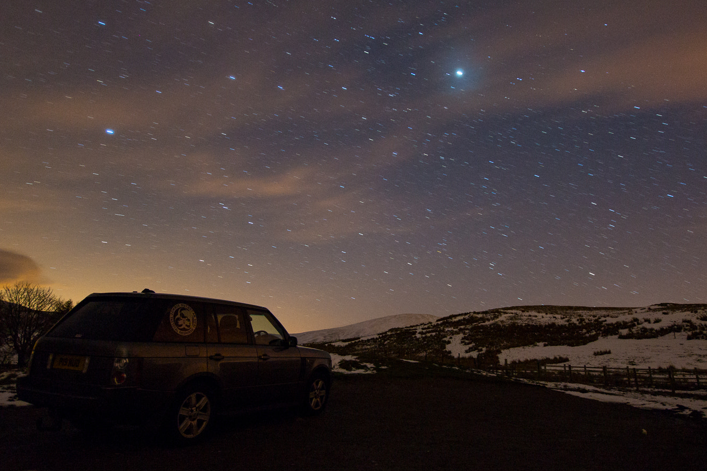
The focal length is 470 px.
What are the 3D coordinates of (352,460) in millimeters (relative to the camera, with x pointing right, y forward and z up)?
(-1, 5811, -2721)

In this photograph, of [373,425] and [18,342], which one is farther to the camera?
[18,342]

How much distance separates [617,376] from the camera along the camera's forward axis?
26.1m

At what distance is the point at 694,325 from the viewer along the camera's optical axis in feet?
181

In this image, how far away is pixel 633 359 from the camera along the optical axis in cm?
4080

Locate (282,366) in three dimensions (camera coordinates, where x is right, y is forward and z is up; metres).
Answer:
(-1.15, 7.93, -2.15)

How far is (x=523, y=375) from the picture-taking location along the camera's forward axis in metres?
26.0

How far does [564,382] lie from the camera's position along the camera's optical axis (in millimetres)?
23296

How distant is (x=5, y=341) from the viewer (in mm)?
50750

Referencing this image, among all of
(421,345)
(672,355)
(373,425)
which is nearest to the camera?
(373,425)

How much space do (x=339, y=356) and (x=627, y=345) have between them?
1526 inches

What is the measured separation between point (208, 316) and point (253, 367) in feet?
3.55

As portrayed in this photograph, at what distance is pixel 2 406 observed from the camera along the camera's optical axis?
8765 mm

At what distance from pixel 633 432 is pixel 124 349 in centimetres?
836

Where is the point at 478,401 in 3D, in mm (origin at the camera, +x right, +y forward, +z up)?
(3210, 12053, -4218)

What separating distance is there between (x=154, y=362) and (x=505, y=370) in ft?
88.7

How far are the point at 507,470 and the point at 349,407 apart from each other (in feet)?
16.3

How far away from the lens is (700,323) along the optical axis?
183 ft

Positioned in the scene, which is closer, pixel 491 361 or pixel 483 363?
pixel 483 363

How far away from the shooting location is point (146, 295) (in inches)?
249

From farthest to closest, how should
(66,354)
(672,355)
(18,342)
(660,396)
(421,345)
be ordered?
(421,345) → (18,342) → (672,355) → (660,396) → (66,354)

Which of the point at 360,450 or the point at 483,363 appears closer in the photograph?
the point at 360,450

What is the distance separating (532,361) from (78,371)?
45.4 metres
